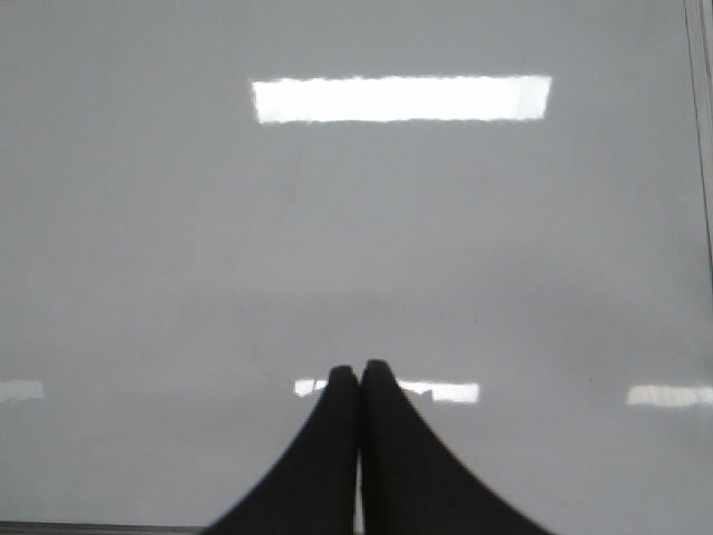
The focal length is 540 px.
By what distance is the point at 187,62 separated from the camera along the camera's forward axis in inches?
14.35

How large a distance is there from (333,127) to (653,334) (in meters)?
0.244

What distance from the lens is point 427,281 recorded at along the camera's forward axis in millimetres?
352

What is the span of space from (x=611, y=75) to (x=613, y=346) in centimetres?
17.7

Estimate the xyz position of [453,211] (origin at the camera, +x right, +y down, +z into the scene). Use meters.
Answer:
(0.061, -0.029, 0.356)

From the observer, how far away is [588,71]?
0.364 m

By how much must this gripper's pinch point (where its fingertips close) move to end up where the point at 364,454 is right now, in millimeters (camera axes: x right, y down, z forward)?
(0, 2, -23)

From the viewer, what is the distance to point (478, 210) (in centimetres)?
35.6

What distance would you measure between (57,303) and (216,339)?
10.4 centimetres

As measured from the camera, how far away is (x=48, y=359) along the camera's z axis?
34.5 cm

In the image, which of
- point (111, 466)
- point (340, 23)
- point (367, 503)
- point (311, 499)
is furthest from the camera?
point (340, 23)

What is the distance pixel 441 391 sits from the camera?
34.5cm

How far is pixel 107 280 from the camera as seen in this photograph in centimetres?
35.1

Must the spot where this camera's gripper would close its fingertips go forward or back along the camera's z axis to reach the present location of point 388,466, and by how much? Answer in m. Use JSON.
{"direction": "back", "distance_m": 0.041}

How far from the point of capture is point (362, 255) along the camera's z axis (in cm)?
35.4

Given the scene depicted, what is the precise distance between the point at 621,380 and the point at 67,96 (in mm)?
401

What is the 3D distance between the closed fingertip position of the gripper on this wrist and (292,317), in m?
0.237

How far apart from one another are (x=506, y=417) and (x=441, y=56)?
238 mm

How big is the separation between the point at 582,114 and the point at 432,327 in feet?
0.563

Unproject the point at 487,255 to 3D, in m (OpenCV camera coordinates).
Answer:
(0.082, 0.000, 0.353)

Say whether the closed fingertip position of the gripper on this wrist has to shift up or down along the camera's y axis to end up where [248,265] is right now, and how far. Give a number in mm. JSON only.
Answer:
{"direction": "up", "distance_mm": 25}

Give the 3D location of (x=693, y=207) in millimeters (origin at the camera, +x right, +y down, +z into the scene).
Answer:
(215, -31, 356)

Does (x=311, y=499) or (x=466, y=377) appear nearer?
(x=311, y=499)

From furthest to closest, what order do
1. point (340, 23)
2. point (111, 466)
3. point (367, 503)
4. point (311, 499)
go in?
point (340, 23) > point (111, 466) > point (367, 503) > point (311, 499)

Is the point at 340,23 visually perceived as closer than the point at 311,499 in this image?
No

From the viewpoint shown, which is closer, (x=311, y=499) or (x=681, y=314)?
(x=311, y=499)

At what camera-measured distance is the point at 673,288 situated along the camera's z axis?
1.152 ft
